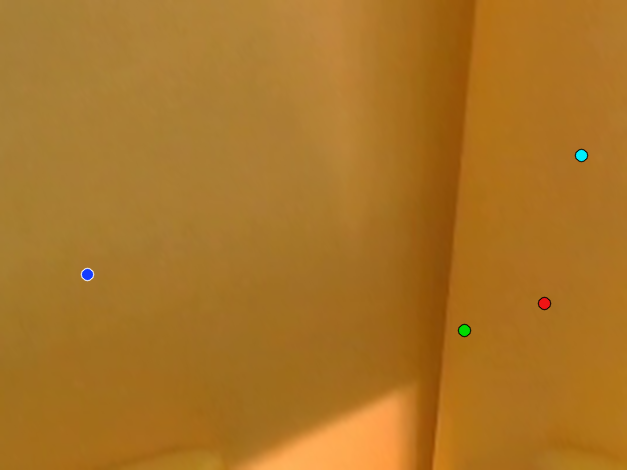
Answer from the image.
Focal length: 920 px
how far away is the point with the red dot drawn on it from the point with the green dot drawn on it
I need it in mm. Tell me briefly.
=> About 10 millimeters.
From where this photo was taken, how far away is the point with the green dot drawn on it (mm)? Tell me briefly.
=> About 104 millimeters.
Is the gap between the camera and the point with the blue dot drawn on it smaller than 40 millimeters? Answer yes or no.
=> no
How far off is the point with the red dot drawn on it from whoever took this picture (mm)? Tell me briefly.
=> I'd estimate 100 millimeters.
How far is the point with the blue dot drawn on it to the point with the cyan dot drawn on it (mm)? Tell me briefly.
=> Just about 52 millimeters.
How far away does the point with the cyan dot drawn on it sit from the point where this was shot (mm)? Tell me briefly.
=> About 97 millimeters from the camera.
